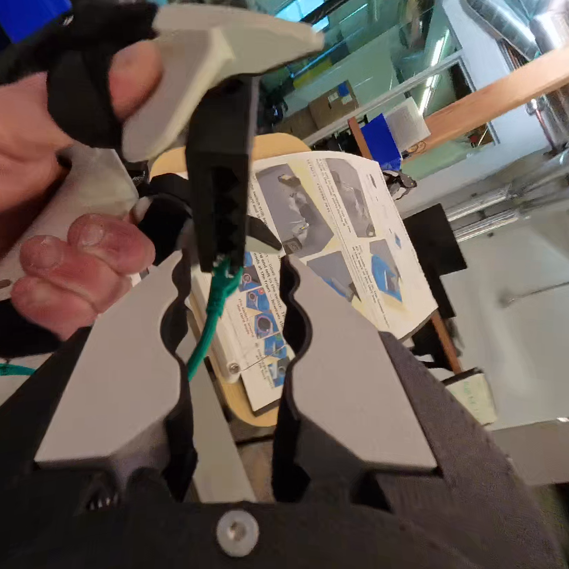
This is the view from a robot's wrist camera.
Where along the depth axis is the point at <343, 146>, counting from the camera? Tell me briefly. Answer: 181 centimeters.
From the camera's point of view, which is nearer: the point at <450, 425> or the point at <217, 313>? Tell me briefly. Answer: Going with the point at <450, 425>.
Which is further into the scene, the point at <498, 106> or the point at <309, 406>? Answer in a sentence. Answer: The point at <498, 106> is farther.
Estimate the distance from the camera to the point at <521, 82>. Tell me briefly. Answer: Maybe 239 centimeters.
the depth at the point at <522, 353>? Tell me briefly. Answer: Depth: 425 centimeters.
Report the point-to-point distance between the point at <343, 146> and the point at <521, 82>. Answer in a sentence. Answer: It comes to 138 centimeters.
